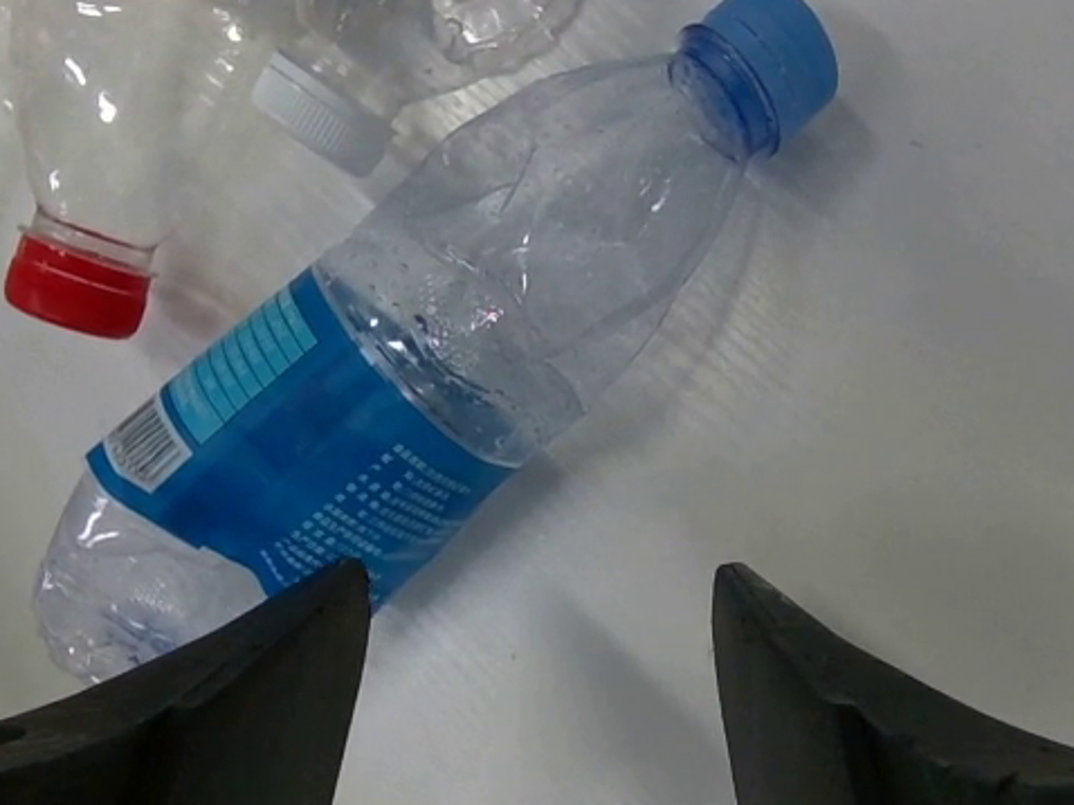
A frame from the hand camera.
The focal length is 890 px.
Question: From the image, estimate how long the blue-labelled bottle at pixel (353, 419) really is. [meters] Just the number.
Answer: 0.21

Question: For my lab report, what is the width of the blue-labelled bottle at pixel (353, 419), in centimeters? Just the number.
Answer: 6

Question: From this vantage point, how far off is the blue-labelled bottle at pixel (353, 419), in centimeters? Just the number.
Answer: 18

